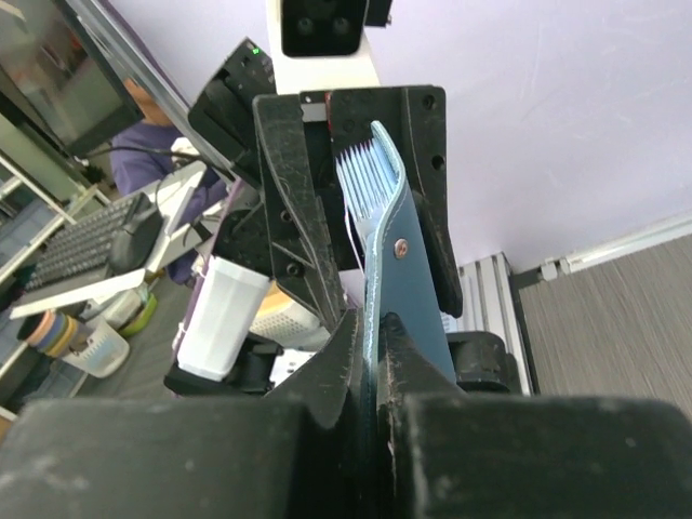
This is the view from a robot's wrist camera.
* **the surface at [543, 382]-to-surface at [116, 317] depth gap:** 289.5 cm
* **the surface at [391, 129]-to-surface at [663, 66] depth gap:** 31.6 cm
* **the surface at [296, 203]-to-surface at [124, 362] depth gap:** 310.6 cm
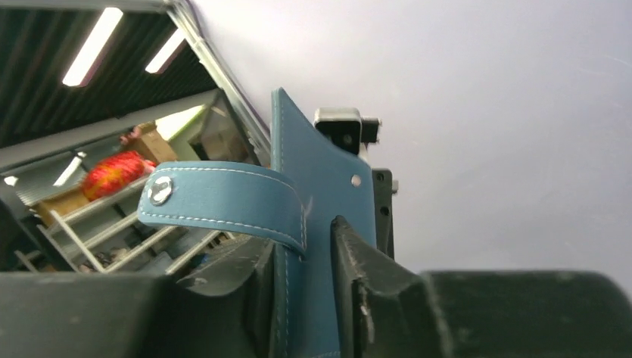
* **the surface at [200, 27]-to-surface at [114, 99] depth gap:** 294.4 cm
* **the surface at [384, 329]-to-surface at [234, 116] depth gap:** 54.3 cm
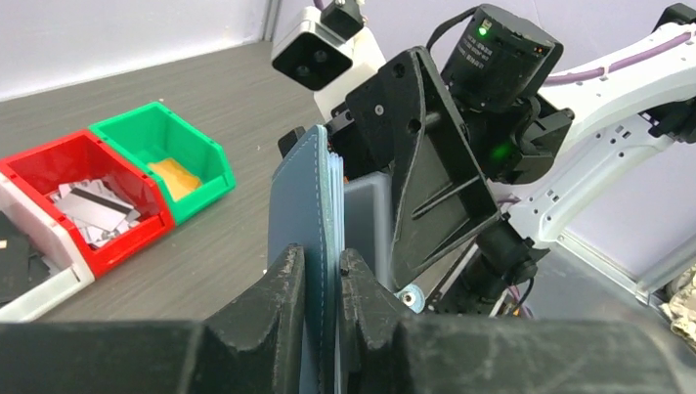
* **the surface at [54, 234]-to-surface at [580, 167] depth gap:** 8.3 cm
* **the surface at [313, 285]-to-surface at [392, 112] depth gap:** 9.3 cm
